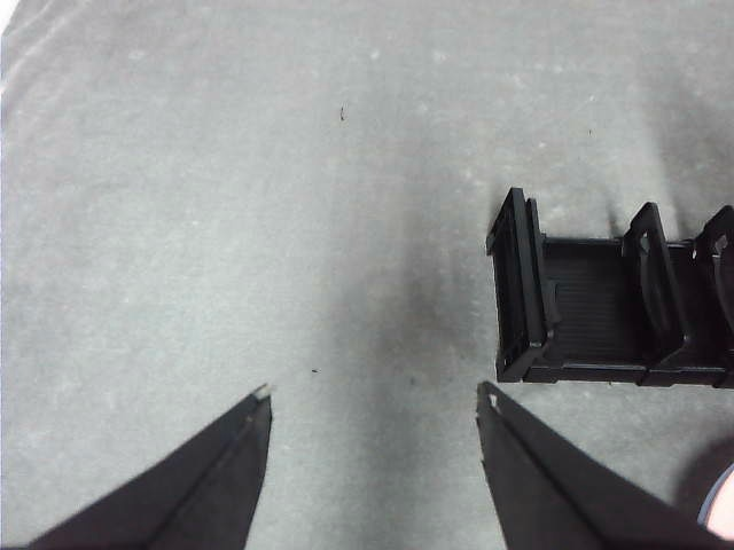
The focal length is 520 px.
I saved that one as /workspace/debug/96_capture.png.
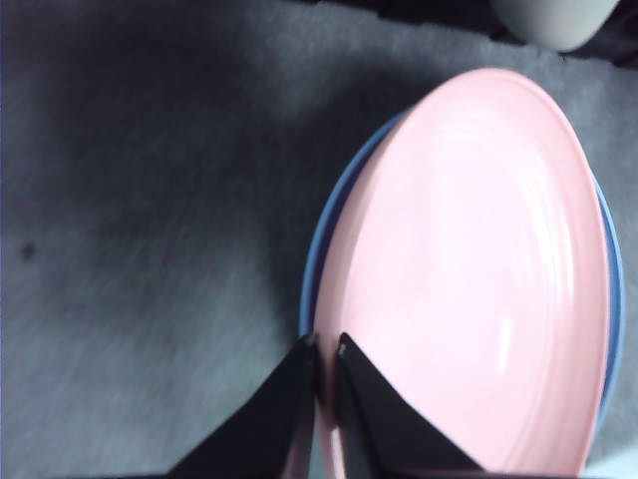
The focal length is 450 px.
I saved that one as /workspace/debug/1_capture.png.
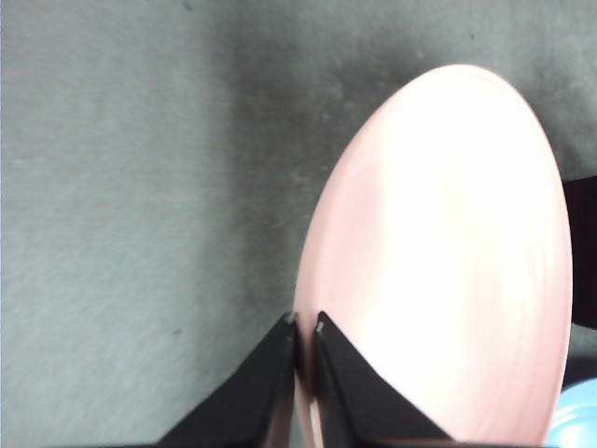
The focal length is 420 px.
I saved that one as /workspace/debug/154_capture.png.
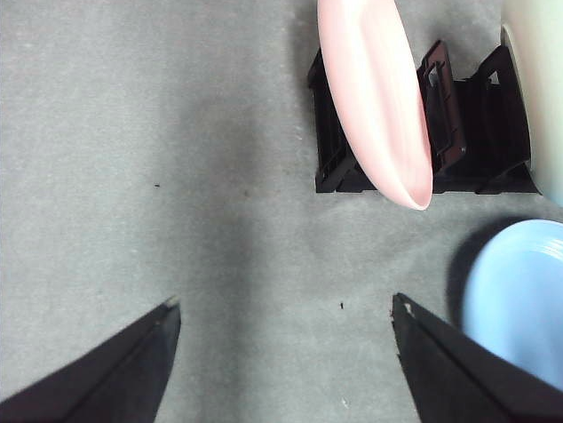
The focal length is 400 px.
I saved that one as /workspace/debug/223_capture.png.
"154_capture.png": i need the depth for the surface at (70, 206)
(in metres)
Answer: 0.307 m
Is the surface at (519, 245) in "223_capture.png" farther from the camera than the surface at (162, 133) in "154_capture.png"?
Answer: Yes
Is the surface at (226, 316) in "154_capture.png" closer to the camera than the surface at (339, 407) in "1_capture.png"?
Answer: No
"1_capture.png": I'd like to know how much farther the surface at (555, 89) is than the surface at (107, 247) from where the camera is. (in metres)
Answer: 0.118 m
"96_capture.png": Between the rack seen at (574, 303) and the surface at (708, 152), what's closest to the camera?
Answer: The rack seen at (574, 303)
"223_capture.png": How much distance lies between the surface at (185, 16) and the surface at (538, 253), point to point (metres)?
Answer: 0.403 m
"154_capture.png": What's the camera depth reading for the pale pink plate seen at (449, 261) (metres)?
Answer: 0.200 m
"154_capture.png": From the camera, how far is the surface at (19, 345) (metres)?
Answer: 0.298 m
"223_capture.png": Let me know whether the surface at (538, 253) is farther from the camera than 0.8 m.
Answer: No
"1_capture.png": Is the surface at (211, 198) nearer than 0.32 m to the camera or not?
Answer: Yes
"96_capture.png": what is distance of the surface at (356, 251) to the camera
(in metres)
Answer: 0.434 m
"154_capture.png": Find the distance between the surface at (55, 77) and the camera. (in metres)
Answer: 0.310 m
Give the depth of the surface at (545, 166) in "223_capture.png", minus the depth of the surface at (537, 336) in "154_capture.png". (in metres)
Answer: 0.074 m
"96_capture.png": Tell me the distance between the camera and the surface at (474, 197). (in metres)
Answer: 0.462 m
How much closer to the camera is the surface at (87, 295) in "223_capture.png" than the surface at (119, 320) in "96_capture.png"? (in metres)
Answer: 0.100 m
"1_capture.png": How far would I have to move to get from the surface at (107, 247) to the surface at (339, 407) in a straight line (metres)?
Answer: 0.105 m
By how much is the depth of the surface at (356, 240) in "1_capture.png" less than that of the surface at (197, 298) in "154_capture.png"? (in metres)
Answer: 0.204 m
